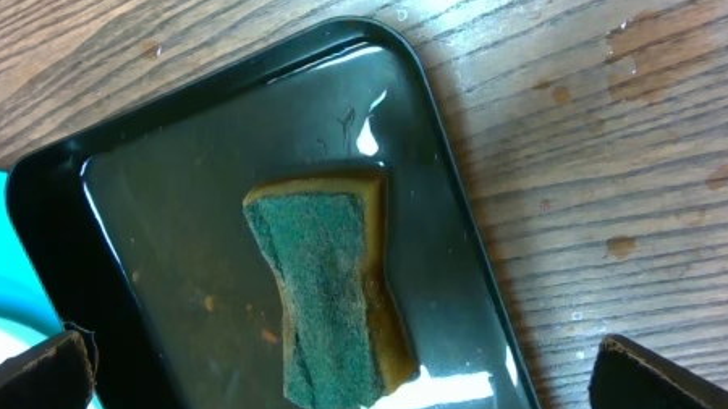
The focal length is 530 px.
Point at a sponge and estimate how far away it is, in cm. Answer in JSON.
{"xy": [316, 217], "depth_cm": 20.0}
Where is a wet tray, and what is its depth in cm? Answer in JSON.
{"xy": [125, 196], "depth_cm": 25.1}
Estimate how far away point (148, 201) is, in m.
0.249
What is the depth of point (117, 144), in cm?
24.2
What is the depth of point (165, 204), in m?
0.247
